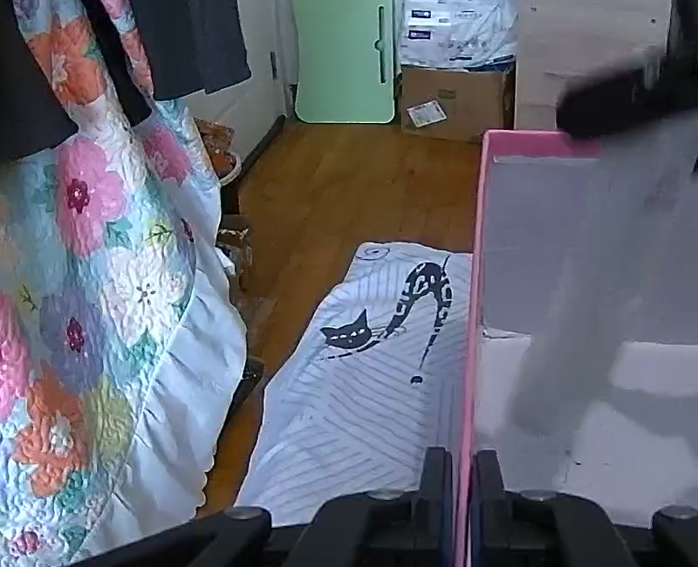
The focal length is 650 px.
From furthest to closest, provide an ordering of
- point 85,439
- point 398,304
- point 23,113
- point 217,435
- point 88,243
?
point 217,435 → point 88,243 → point 85,439 → point 23,113 → point 398,304

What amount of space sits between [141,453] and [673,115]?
3.192ft

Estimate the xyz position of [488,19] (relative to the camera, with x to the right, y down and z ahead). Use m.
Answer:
(0.414, -0.838, 1.906)

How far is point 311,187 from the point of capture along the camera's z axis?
2.01 metres

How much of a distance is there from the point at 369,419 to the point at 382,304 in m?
0.08

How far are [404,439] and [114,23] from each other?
801 millimetres

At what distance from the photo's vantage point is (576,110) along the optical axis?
14.6cm

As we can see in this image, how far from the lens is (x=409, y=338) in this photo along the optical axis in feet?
1.04

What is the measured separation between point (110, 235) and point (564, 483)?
0.86 metres

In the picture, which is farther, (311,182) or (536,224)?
(311,182)

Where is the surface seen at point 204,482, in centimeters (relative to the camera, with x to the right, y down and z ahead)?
(-26.3, 34.6, 109.7)

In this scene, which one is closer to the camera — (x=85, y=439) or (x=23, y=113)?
(x=23, y=113)

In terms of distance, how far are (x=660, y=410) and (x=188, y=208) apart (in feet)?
3.26

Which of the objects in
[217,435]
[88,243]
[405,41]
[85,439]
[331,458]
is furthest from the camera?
[405,41]

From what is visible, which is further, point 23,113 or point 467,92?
point 467,92

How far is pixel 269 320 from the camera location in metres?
1.51

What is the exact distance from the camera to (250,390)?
47.72 inches

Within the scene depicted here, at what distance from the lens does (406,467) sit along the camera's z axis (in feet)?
0.82

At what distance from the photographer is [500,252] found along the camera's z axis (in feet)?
0.95

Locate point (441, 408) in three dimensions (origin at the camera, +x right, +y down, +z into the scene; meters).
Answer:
(0.039, 0.054, 0.277)

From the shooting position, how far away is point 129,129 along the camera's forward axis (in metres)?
0.95

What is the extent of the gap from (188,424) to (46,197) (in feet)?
1.44

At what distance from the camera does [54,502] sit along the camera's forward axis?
0.78 metres
